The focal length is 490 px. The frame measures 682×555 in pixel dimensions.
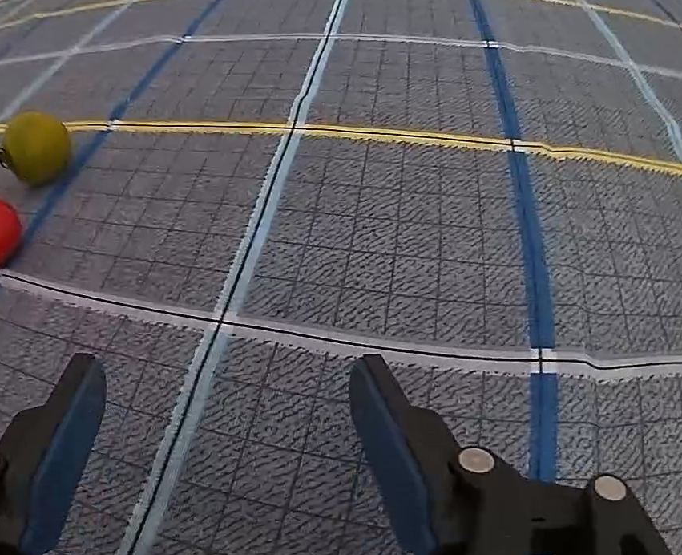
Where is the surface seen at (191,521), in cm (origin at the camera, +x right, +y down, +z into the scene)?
(-3.6, 6.7, 11.8)

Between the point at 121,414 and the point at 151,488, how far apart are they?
2.7 cm

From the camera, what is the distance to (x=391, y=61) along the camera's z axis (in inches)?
10.44

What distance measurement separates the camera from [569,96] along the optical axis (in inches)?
9.44

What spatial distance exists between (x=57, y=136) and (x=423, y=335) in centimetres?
18.6

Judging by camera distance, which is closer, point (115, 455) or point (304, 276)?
point (115, 455)

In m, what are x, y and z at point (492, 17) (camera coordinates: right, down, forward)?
(0.118, -0.178, 0.308)

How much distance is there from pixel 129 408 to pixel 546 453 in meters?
0.125

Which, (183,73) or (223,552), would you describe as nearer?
(223,552)

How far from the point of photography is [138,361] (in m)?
0.149

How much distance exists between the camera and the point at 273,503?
4.80 inches

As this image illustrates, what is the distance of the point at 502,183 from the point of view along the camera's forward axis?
197 mm

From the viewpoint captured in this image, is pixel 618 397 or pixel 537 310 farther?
pixel 537 310

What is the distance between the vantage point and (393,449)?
88 millimetres

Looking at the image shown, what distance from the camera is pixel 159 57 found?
0.946ft

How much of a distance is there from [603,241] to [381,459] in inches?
5.30

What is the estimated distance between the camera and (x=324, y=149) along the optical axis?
0.215 meters

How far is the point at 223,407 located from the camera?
14.0 centimetres

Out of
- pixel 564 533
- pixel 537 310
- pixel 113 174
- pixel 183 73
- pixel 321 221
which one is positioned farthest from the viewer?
pixel 183 73

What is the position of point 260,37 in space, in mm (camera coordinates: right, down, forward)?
(-48, -158, 297)

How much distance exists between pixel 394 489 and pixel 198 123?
8.07 inches

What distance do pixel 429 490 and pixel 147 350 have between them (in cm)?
11.0

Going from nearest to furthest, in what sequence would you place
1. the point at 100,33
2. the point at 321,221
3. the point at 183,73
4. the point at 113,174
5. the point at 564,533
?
the point at 564,533, the point at 321,221, the point at 113,174, the point at 183,73, the point at 100,33
